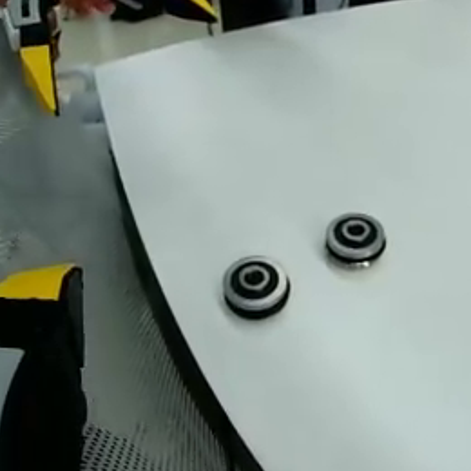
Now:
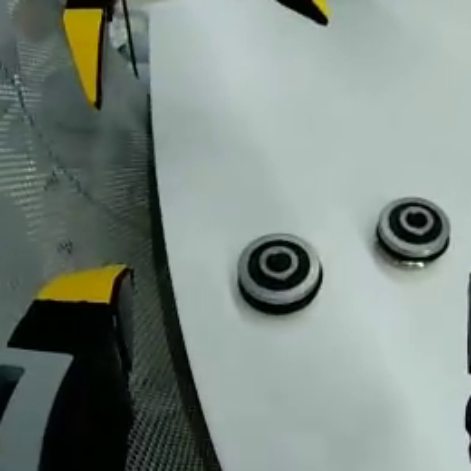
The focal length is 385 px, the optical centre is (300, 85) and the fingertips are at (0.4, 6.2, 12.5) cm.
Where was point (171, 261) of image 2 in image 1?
[161, 285]
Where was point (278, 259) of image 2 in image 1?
[253, 276]
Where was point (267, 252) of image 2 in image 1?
[244, 272]
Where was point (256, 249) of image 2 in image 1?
[235, 270]
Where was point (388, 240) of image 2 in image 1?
[336, 248]
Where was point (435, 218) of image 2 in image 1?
[371, 226]
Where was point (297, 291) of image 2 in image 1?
[272, 298]
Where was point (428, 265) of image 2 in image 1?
[372, 264]
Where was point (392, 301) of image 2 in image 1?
[347, 298]
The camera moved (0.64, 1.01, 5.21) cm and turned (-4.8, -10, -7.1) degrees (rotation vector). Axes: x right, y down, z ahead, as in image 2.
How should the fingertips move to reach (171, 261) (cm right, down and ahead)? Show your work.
In image 1: (161, 285)
Lens distortion: too large to triangulate
Estimated depth: about 19.4 cm
Right of the camera: about -7.4 cm
Down from the camera: about 10.0 cm
From the fingertips = (right, down, depth) - fingertips = (-7.4, 10.0, 19.4) - (0.4, 6.2, 12.5) = (-7.8, 3.8, 6.9) cm
Between the fingers? no
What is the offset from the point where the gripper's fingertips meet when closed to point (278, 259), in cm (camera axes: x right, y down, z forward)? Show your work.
In image 1: (253, 276)
Lens distortion: too large to triangulate
Estimated depth: about 18.0 cm
Right of the camera: about -1.1 cm
Down from the camera: about 8.8 cm
From the fingertips = (right, down, depth) - fingertips = (-1.1, 8.8, 18.0) - (0.4, 6.2, 12.5) = (-1.5, 2.6, 5.5) cm
Between the fingers? no
